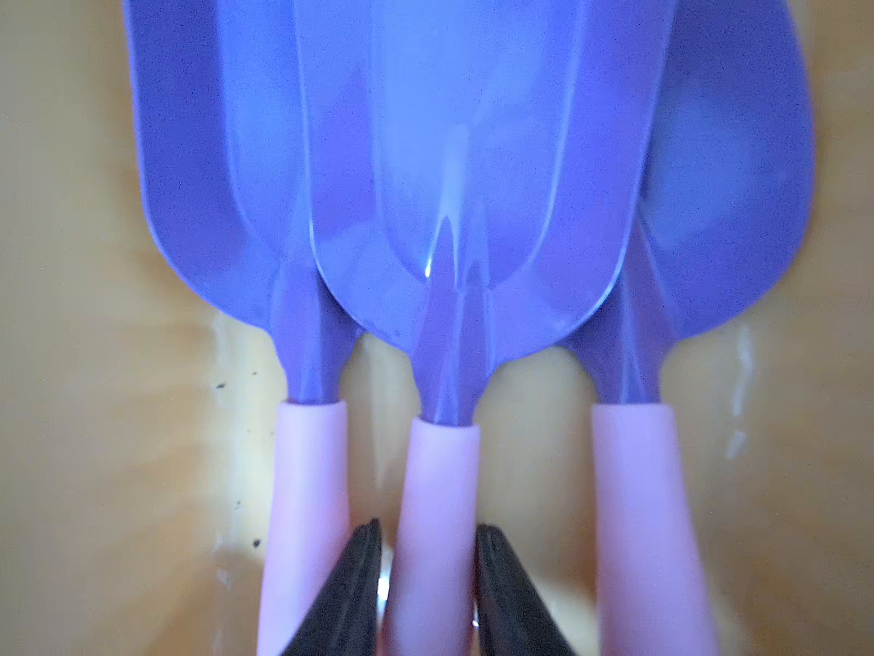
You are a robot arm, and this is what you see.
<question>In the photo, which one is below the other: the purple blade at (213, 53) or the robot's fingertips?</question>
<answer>the robot's fingertips</answer>
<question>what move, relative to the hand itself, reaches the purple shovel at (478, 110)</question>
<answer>1.1cm right, then 9.2cm up, then 3.4cm forward</answer>
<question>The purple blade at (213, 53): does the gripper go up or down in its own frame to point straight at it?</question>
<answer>up</answer>
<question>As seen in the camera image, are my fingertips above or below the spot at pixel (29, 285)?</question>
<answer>below</answer>
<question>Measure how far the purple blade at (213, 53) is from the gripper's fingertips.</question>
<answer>12.1cm</answer>
